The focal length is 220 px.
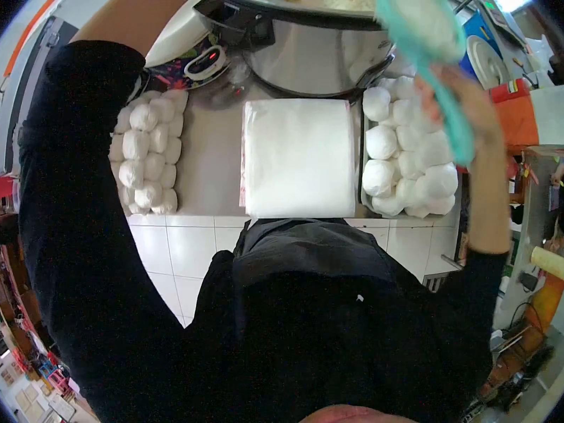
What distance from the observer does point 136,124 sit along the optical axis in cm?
40.6

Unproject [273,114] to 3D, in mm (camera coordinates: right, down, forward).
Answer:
(-21, -238, 495)

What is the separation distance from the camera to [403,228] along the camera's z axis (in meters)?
1.342

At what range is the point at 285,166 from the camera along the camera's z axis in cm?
51.4

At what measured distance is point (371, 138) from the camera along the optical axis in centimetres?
45.9

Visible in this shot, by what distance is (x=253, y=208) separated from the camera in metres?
0.530

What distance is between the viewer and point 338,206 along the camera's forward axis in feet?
1.687

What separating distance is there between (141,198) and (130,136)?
0.158 metres

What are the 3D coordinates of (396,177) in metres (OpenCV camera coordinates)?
(0.267, -0.081, 0.454)

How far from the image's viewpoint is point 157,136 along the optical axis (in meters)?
0.433

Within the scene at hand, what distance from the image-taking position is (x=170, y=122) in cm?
45.9

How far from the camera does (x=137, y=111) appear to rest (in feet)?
1.282

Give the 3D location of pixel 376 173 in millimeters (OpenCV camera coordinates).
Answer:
(211, -86, 448)
